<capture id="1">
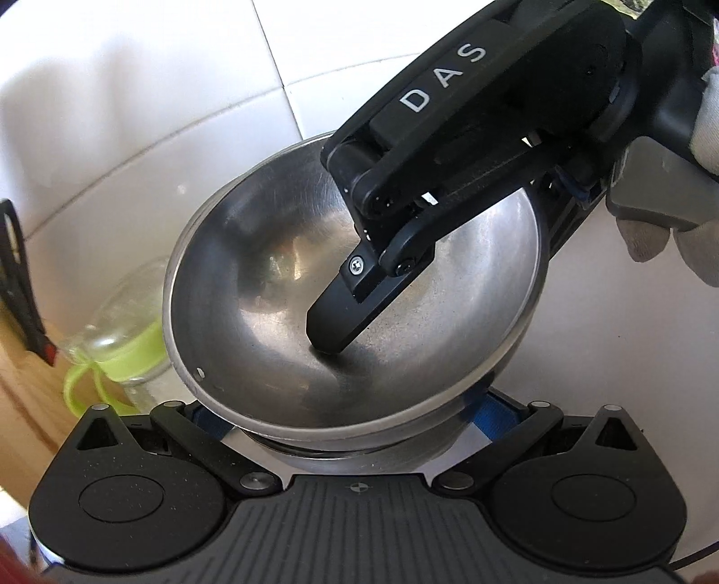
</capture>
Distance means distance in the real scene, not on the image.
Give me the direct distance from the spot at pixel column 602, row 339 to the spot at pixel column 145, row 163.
31.8 centimetres
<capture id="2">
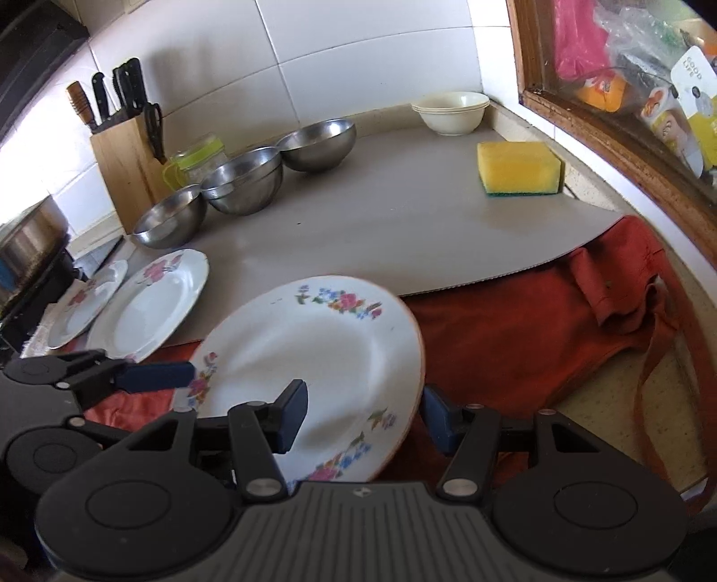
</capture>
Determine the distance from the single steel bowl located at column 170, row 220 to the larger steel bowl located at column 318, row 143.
21.1 centimetres
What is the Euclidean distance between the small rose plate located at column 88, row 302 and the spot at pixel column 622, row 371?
62.1 centimetres
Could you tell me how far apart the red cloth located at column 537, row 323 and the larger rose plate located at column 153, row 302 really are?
36.3 centimetres
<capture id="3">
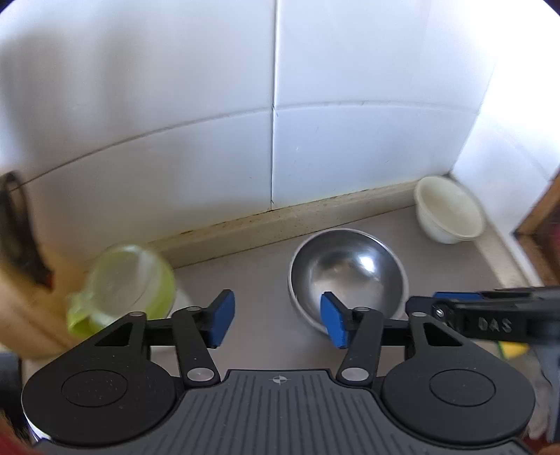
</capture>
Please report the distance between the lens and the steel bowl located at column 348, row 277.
26.5 centimetres
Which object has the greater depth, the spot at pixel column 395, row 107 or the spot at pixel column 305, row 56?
the spot at pixel column 395, row 107
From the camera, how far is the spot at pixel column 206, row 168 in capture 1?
21.2 centimetres
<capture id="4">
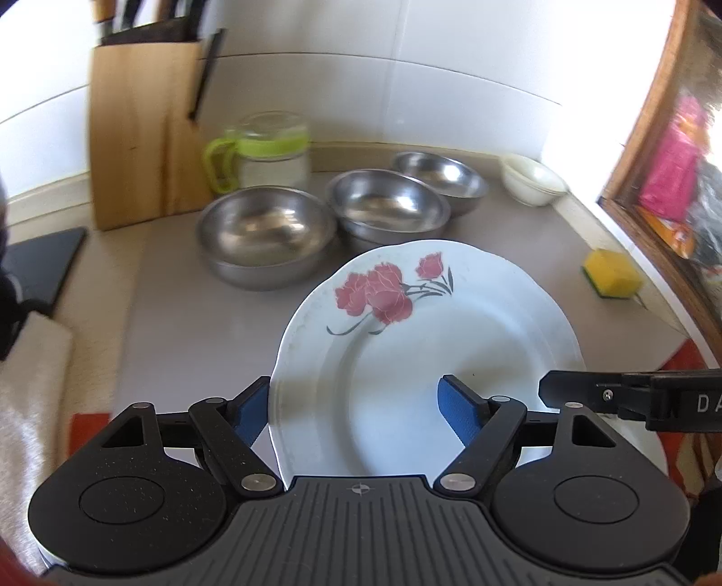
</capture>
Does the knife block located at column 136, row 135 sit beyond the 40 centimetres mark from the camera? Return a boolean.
false
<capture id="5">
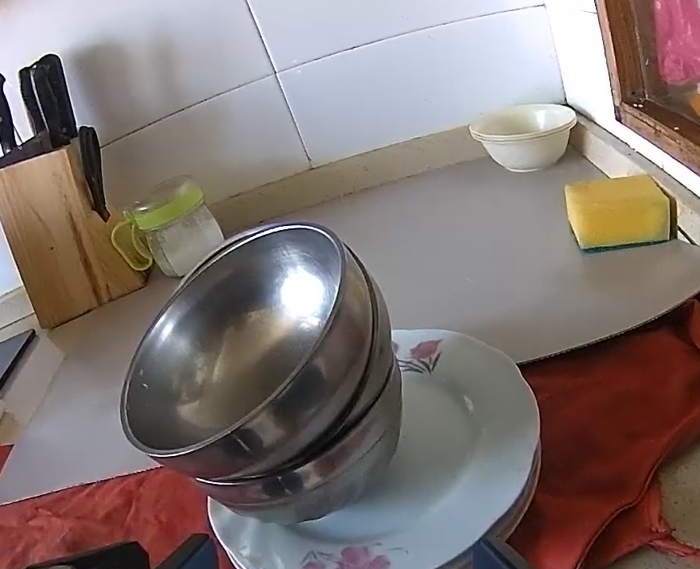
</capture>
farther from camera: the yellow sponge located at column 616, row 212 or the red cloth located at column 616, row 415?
the yellow sponge
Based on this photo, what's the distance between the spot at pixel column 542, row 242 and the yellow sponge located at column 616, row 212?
8.2 centimetres
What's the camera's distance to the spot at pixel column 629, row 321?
36.9 centimetres
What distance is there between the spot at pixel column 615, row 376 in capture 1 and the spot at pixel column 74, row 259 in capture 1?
36.2 centimetres
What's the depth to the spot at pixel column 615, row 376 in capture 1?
13.7 centimetres
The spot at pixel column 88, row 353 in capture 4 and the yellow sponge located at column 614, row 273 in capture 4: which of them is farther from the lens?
the yellow sponge located at column 614, row 273 in capture 4
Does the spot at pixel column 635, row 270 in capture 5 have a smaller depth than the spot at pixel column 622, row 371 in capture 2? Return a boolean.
false
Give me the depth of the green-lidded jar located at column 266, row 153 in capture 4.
31.6 centimetres
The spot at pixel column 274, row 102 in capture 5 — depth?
73.4 centimetres
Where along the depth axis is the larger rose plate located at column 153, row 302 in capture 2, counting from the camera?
31.8 centimetres
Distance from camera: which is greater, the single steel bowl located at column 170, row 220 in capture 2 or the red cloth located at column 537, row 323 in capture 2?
the single steel bowl
